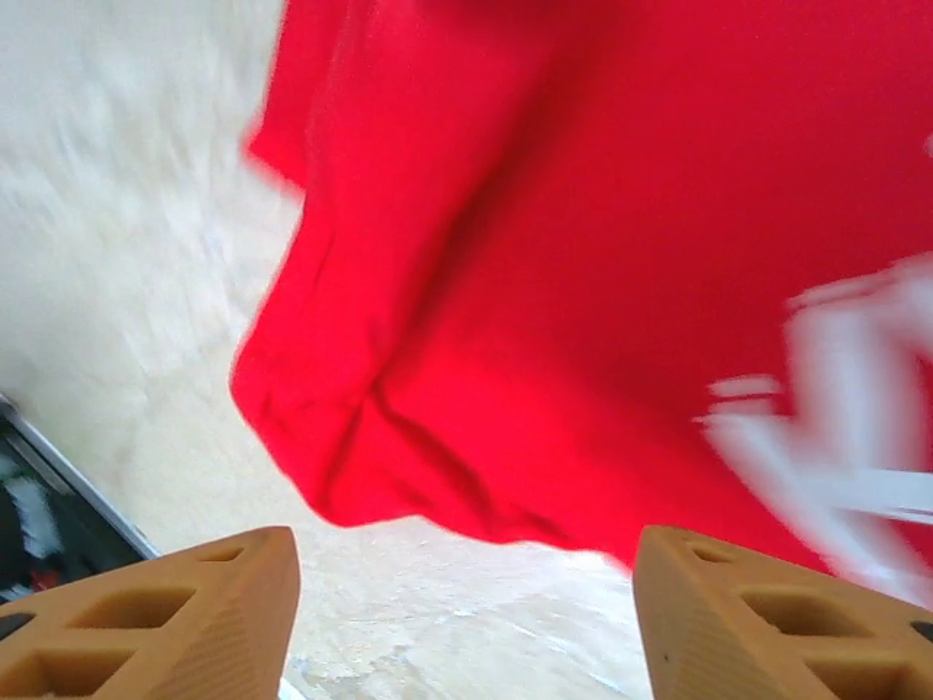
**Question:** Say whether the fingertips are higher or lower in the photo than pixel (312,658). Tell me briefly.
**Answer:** In the photo, the fingertips appear higher than pixel (312,658).

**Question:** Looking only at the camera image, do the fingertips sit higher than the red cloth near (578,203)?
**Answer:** No.

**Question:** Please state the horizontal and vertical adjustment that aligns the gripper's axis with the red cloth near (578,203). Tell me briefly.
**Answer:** The gripper should go 3 centimetres right and 4 centimetres up.

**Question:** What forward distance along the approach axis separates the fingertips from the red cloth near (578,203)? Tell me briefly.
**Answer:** 8 centimetres more.

